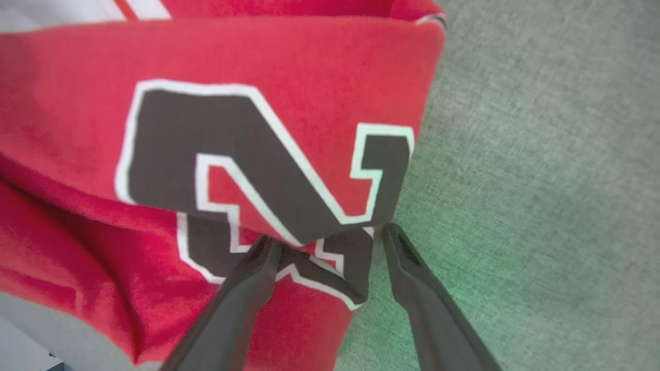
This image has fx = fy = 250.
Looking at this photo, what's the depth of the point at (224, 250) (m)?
0.096 m

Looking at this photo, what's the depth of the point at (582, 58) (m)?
0.082 m

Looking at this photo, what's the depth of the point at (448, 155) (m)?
0.090 m

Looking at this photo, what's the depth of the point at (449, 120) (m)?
0.088 m

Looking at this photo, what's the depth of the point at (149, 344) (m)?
0.109 m

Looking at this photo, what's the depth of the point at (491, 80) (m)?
0.086 m

